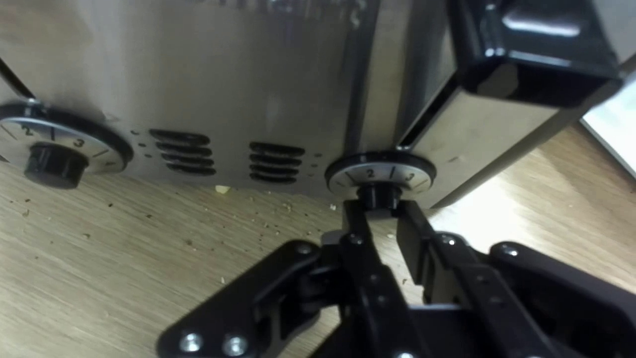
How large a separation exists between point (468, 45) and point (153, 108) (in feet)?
0.321

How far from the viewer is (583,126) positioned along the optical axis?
26.4 cm

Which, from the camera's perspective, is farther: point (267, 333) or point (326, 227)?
point (326, 227)

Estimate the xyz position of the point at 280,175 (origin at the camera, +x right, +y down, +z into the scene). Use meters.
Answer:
(-0.017, -0.002, 0.164)

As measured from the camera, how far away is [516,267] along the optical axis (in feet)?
0.375

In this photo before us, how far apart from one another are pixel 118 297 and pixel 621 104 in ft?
1.028

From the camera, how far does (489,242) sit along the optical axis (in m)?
0.229

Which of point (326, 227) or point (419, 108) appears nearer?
point (419, 108)

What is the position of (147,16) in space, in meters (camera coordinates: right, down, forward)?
(-0.041, -0.039, 0.087)

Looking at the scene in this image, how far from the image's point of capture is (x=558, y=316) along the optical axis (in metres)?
0.106

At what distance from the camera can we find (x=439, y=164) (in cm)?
14.8

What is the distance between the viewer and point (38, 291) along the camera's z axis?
0.177 m

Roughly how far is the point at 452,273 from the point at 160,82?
0.102m

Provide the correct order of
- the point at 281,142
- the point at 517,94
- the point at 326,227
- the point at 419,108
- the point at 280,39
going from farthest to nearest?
the point at 326,227
the point at 281,142
the point at 419,108
the point at 280,39
the point at 517,94

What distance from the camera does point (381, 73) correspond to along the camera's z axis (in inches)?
3.94

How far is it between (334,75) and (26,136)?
115 mm

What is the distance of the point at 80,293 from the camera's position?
0.180 meters

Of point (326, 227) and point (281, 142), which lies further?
point (326, 227)

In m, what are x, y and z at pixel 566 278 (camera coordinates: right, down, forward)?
(0.072, 0.028, 0.106)

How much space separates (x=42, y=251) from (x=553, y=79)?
0.732 ft

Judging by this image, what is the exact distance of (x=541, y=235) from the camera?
237 mm

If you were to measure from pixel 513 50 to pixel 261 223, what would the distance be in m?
0.167

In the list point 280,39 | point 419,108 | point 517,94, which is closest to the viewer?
point 517,94
